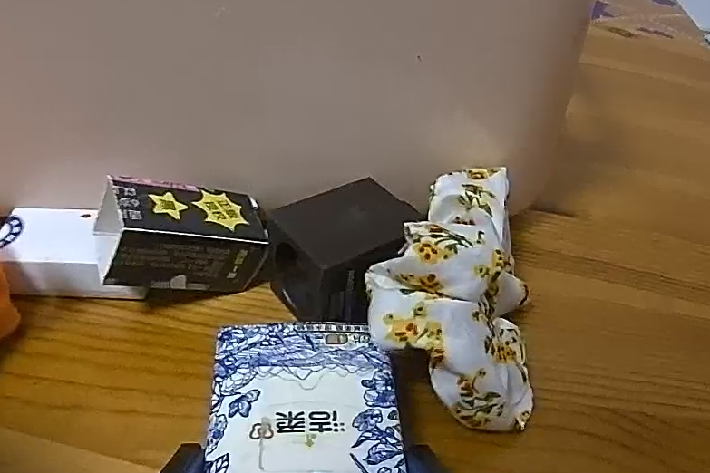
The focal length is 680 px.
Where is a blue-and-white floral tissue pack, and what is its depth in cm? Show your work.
Location: (303, 444)
Edge pixels: (206, 444), (402, 444)
Span in the image = 402 - 206 = 196 px
Real span ≈ 4.0 cm
Depth = focal length × real span / span in the image = 680 × 4.0 / 196 = 13.9 cm
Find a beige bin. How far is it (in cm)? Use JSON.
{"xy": [283, 26], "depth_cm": 18.0}
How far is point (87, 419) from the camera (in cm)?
18.7
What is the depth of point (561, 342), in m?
0.21
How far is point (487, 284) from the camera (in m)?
0.18
